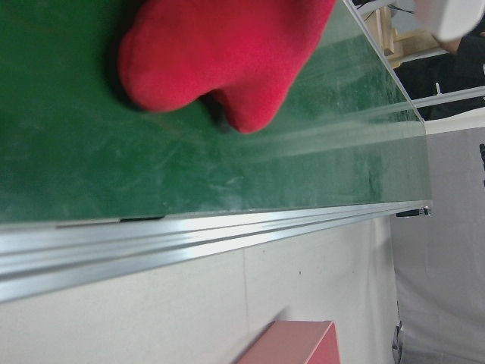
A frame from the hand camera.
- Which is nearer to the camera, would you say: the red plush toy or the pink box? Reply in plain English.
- The closer one is the red plush toy.
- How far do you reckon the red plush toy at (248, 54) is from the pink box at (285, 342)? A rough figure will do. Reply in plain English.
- I'd say 0.50 m.
